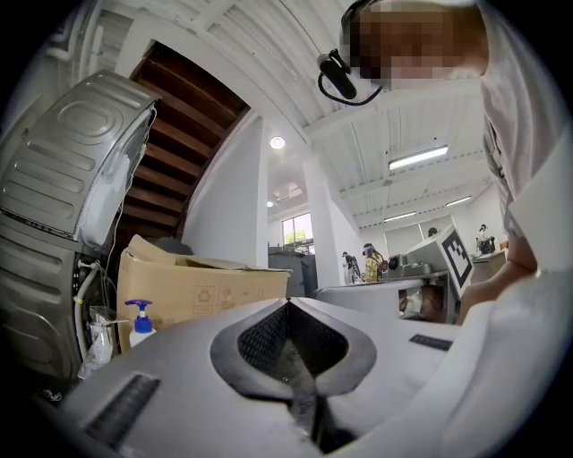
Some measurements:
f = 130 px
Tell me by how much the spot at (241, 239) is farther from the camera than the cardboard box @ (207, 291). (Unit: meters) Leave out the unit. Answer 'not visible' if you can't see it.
0.61
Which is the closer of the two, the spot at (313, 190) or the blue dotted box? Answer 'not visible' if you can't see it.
not visible
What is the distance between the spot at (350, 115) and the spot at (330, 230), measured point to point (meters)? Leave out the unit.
1.45
